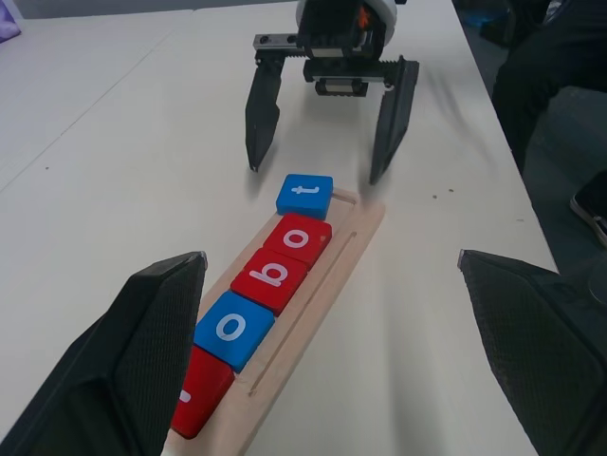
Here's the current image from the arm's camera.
**Question:** Which is closer: pixel column 344, row 439, pixel column 47, row 158?
**Answer:** pixel column 344, row 439

**Question:** Which is closer: pixel column 439, row 175, pixel column 393, row 114?
**Answer:** pixel column 393, row 114

**Question:** Which is closer: pixel column 252, row 148, pixel column 98, row 328?
**Answer:** pixel column 98, row 328

**Question:** How far is it from pixel column 98, row 328 over to pixel column 252, row 148? (Unit: cm) No need to be exact.
**Answer:** 22 cm

**Question:** Checking: how far is pixel column 260, row 60 from my camera right now? (Unit: cm) No need to be exact.
**Answer:** 26 cm

**Question:** Say how far pixel column 47, row 158 is from pixel column 260, row 60. (Unit: cm) No need to be exact.
**Answer:** 24 cm

